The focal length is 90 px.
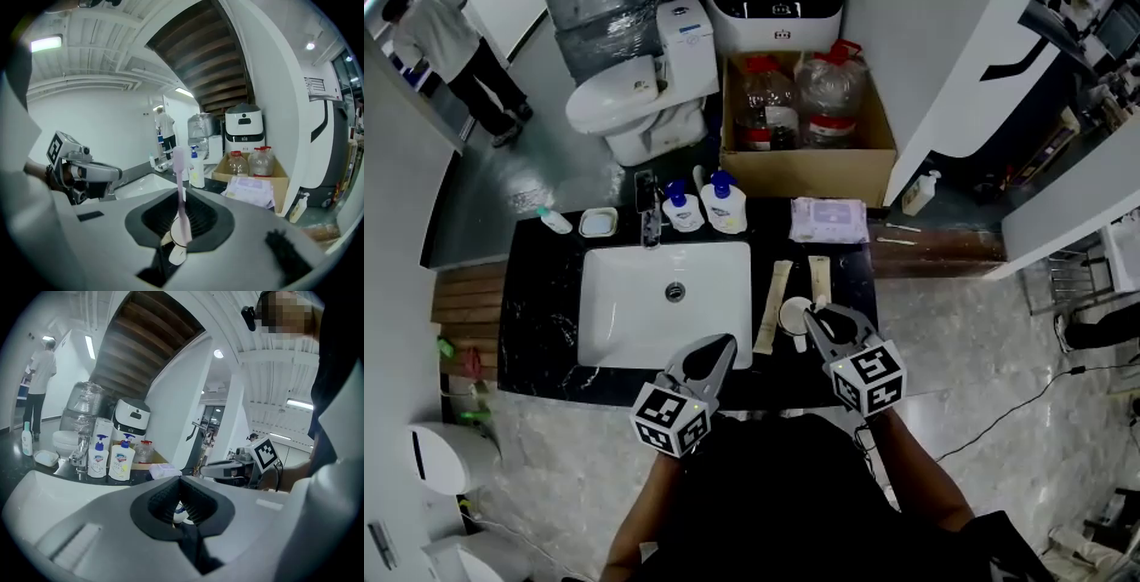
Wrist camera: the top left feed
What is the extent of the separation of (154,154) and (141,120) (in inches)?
43.63

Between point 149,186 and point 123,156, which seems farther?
point 123,156

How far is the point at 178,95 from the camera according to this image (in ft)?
10.856

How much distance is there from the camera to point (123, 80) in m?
1.537

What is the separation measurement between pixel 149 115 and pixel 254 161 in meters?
2.723

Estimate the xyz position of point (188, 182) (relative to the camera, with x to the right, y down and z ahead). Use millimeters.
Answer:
(28, 206, 437)

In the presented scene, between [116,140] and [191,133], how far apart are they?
1.825 metres

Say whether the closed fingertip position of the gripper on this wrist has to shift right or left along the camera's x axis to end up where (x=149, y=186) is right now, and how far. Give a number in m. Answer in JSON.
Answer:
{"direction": "left", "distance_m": 0.189}

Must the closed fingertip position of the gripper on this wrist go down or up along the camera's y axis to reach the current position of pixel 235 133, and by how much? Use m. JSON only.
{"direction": "up", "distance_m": 0.209}

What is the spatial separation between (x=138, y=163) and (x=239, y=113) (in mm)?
2564

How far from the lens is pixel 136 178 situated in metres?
0.545

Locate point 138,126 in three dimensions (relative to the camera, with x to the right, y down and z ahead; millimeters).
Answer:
(-1253, -522, 2254)

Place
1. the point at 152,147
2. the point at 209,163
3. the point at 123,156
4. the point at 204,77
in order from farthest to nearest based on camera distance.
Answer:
the point at 152,147 > the point at 123,156 > the point at 204,77 > the point at 209,163

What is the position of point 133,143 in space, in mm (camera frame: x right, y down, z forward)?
(-1345, -21, 2158)

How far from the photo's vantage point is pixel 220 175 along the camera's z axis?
0.601 metres

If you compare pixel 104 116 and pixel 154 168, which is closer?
pixel 154 168

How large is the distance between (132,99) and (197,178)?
8.757 feet

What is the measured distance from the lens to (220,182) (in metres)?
0.389

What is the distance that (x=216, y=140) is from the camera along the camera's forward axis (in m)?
0.986

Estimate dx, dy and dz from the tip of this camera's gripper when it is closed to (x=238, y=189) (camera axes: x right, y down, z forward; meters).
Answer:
(0.192, 0.095, 0.130)

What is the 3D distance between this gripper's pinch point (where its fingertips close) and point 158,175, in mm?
522

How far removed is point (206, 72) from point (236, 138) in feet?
4.630

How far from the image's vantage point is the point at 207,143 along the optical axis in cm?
142.4

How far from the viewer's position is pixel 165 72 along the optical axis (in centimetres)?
197.1

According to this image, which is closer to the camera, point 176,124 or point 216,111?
point 216,111

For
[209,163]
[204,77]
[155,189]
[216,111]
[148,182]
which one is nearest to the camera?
[155,189]

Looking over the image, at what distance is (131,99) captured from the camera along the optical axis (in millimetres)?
2034
